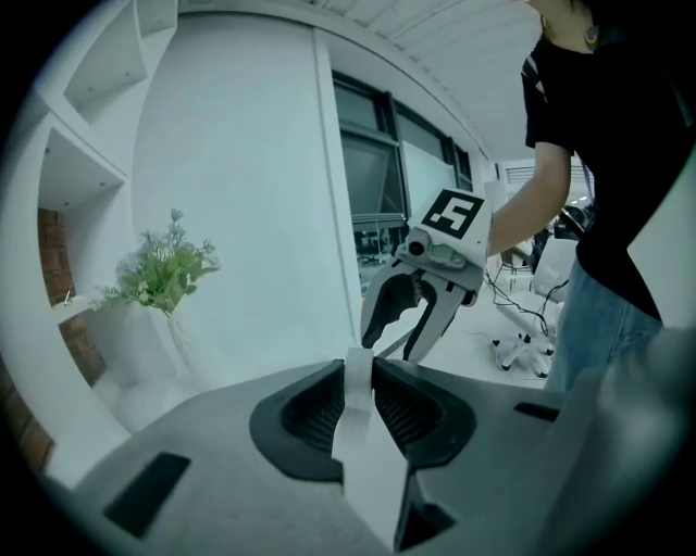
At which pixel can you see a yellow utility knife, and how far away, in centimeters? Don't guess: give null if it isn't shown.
null
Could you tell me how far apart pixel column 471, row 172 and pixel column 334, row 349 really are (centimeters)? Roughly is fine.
436
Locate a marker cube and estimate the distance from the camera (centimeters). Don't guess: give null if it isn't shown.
column 451, row 214, 15 cm
